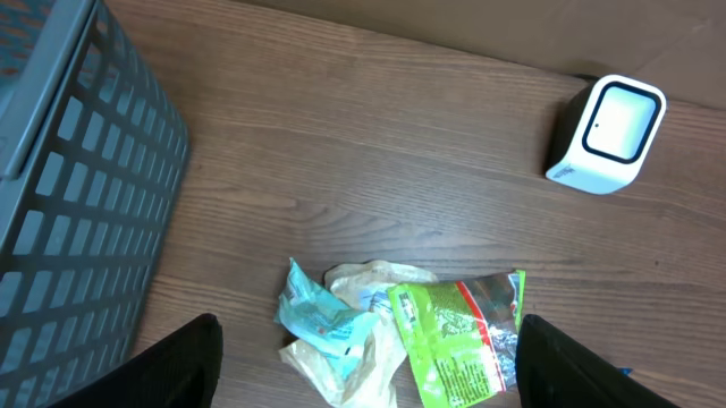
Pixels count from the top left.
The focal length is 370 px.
Measured against the basket at x=94, y=137, the blue packet falls to the right in the image.
Toward the blue packet, the basket at x=94, y=137 must move in the image in this vertical direction: down.
toward the basket at x=94, y=137, the camera-relative depth direction for the blue packet: closer
